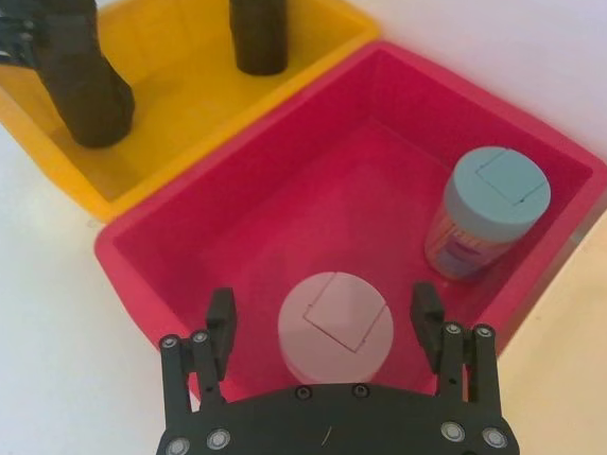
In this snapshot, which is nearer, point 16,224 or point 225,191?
point 225,191

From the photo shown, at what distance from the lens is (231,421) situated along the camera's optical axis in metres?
0.108

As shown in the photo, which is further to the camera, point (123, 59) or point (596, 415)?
point (123, 59)

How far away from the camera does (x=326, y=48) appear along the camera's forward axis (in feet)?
1.138

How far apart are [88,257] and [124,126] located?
0.364 ft

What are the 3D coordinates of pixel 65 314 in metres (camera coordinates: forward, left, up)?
(0.270, 0.154, -0.056)

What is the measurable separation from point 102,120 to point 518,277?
0.296 meters

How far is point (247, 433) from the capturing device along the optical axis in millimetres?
104

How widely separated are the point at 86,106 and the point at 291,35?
18.0cm

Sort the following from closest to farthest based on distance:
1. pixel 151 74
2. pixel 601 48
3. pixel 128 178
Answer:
pixel 601 48 < pixel 128 178 < pixel 151 74

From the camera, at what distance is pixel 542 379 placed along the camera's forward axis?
0.796ft

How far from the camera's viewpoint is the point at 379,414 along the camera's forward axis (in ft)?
0.353

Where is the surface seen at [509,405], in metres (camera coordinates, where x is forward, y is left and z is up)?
(0.237, -0.118, -0.102)

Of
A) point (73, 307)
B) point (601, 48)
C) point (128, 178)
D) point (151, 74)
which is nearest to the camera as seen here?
point (601, 48)

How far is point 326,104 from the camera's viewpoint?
288 millimetres

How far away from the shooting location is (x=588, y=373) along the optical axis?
242 mm

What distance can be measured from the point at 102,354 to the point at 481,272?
0.238 m

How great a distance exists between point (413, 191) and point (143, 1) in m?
0.264

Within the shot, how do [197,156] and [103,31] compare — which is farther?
[103,31]

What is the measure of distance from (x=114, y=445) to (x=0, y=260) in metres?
0.154

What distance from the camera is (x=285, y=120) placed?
0.267 meters

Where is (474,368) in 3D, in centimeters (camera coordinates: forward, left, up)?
(13.7, -5.6, -4.7)

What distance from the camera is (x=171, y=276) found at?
10.89 inches
